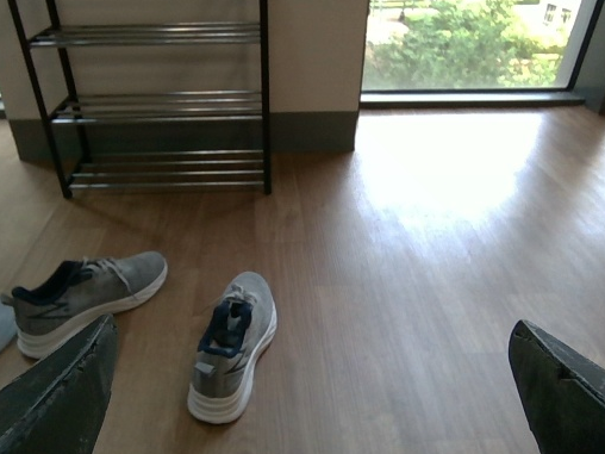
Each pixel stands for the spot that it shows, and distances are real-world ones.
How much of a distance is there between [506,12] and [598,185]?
0.772m

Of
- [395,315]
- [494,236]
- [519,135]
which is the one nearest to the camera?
[395,315]

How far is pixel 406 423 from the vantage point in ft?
2.148

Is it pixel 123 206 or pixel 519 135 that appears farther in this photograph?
pixel 519 135

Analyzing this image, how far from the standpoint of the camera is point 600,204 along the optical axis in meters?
1.176

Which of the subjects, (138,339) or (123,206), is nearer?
(138,339)

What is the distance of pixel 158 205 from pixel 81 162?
33.2 centimetres

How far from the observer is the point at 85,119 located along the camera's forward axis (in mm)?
1151

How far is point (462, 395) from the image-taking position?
0.697 meters

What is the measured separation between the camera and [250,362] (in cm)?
66.8

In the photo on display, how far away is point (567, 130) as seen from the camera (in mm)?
1576

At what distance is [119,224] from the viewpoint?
3.335 feet

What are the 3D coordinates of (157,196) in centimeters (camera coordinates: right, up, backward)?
(-35.1, 7.5, -113.0)

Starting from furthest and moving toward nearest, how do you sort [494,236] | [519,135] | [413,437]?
[519,135] > [494,236] > [413,437]

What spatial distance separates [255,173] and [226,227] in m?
0.258

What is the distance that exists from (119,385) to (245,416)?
0.644 ft

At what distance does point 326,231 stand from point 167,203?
15.13 inches

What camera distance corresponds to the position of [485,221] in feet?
3.582

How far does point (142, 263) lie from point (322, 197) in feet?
1.607

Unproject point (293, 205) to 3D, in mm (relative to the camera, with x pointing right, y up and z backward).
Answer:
(-22, 50, -1115)

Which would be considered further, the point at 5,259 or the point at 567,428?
the point at 5,259

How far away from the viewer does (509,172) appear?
51.63 inches

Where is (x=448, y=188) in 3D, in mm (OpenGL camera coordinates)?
(365, 96, -1213)
